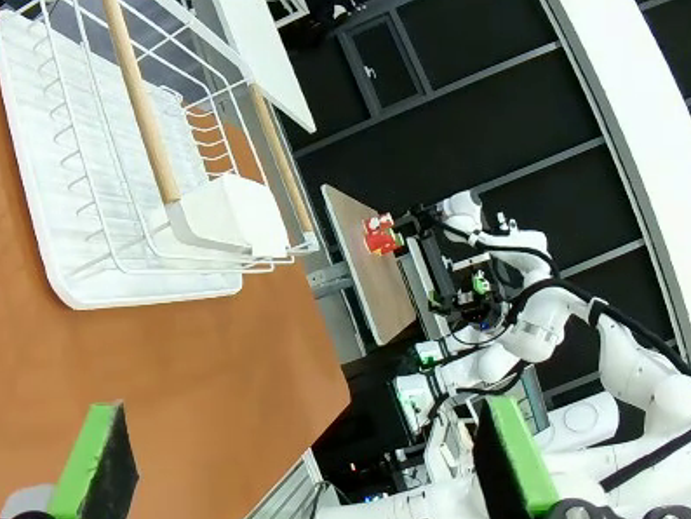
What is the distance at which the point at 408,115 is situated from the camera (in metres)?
3.614

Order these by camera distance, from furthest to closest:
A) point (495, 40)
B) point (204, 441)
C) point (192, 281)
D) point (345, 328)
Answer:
point (495, 40) → point (345, 328) → point (192, 281) → point (204, 441)

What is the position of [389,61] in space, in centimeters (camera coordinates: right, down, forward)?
(26.9, -117.1, 362.8)

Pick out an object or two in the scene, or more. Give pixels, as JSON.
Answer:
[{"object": "basket", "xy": [133, 162]}]

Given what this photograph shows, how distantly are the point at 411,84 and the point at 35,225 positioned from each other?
3341mm

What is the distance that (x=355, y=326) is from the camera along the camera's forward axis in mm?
2256

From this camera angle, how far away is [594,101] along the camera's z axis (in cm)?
335.1

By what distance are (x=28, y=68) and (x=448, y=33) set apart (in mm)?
3342

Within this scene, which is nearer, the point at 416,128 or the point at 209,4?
the point at 209,4

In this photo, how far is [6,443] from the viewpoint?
0.370m

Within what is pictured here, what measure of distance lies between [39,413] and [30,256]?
0.440 feet

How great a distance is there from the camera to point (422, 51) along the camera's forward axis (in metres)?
3.587

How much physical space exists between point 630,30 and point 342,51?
1712 mm

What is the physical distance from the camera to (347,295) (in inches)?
86.88

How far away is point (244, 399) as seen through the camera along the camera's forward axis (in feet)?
2.495

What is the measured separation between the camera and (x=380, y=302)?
231.0 centimetres

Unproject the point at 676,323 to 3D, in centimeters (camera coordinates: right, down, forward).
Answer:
(189.4, 37.0, 326.7)

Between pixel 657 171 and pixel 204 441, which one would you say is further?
pixel 657 171
